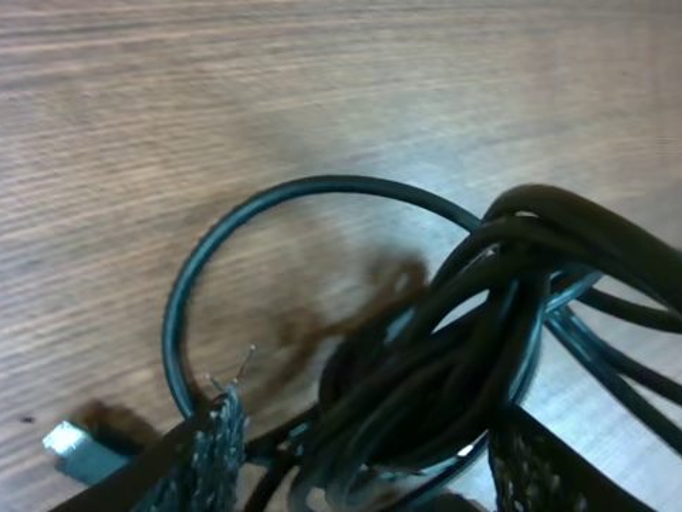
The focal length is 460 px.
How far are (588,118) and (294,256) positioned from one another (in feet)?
0.615

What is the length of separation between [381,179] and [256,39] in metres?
0.067

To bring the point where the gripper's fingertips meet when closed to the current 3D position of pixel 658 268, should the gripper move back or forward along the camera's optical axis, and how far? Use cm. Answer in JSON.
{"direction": "back", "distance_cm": 3.4}

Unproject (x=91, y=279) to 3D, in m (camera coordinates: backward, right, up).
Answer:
(-0.140, -0.073, -0.007)

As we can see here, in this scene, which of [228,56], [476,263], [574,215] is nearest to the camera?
[574,215]

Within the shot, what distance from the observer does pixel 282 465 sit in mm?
158

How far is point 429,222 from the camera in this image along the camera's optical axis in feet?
0.643

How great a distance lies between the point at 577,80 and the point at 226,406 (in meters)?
0.247

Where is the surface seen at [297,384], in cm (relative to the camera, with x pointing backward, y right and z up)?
(-17.0, -1.6, -4.7)

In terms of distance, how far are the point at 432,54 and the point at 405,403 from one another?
15.5 centimetres

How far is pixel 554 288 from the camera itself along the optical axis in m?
0.092

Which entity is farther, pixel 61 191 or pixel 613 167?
pixel 613 167

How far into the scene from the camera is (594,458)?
0.827 ft

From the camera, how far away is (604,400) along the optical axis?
10.02 inches

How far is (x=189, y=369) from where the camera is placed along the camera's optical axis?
15.3 centimetres

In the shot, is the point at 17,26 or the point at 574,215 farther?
the point at 17,26

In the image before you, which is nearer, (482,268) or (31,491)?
(482,268)

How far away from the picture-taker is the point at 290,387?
0.168 m

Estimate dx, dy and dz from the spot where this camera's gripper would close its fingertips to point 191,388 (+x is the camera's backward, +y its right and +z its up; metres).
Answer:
(-0.058, -0.054, -0.009)

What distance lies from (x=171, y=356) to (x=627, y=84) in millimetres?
284

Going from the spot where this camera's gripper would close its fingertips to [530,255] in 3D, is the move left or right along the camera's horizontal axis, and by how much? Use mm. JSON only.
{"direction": "right", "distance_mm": 31}

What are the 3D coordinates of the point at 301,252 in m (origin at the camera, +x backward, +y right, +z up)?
(-0.169, -0.014, 0.001)

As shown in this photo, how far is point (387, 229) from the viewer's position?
0.186 meters

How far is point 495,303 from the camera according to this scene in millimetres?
91

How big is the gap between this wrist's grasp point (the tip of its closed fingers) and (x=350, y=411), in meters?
0.011

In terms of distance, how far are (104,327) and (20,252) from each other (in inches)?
1.18

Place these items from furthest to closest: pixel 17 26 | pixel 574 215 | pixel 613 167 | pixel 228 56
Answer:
1. pixel 613 167
2. pixel 228 56
3. pixel 17 26
4. pixel 574 215
